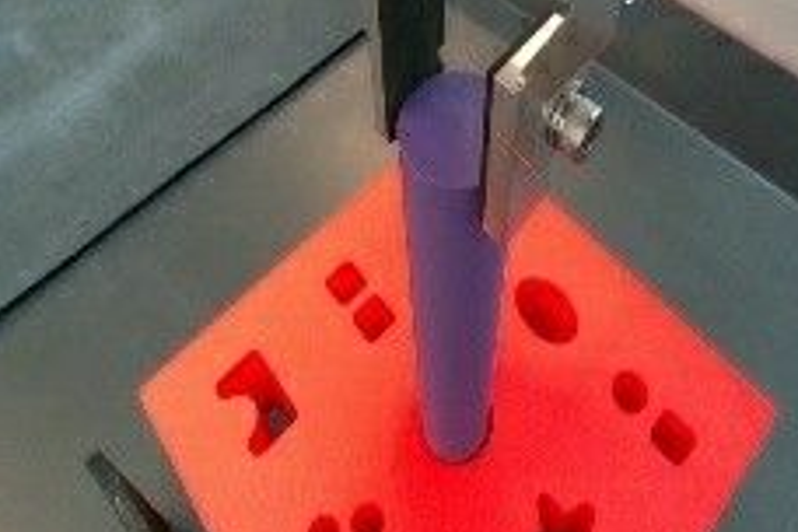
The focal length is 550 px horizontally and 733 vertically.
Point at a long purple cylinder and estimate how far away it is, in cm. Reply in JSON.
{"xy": [453, 264], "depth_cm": 15.5}
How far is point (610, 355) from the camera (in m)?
0.283
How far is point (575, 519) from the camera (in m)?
0.256
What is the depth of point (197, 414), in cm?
27.3
